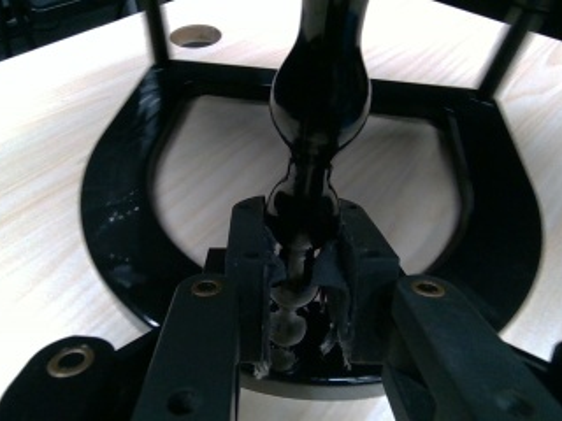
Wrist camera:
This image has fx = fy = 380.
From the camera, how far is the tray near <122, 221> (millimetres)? 199 mm
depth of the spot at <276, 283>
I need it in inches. 3.8 in
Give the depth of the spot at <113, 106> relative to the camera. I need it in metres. 0.285 m
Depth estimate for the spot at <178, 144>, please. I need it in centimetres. 25.9 cm
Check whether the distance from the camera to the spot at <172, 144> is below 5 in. No
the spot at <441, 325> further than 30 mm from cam Yes
